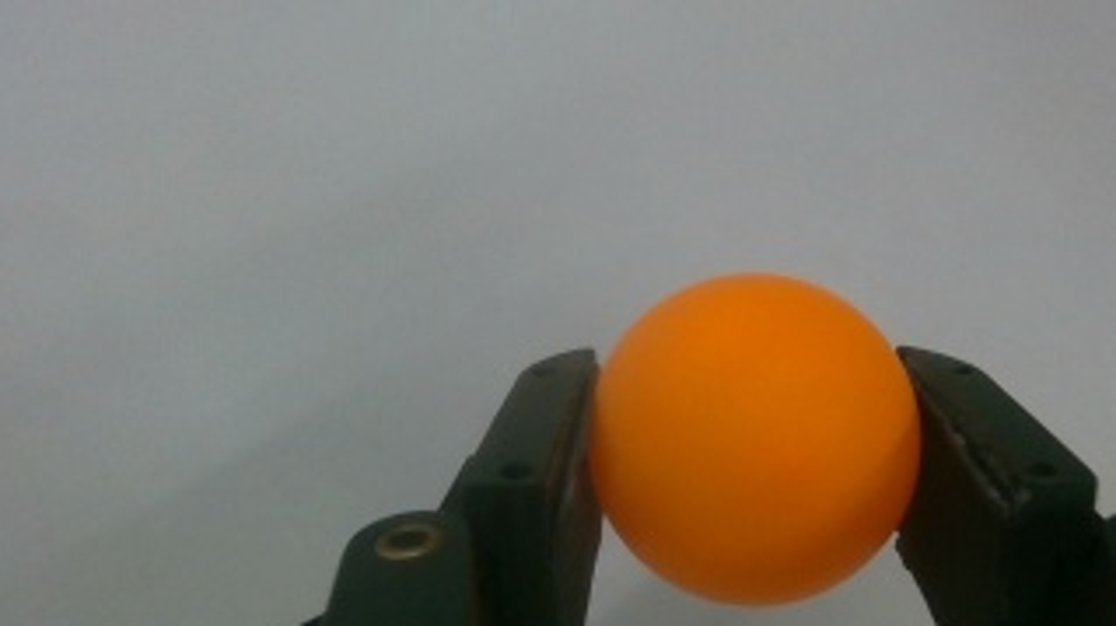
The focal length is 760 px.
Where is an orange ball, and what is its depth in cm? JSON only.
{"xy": [757, 407], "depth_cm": 6.9}
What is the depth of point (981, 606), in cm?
7.2
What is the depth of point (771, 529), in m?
0.073
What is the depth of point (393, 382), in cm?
17.1
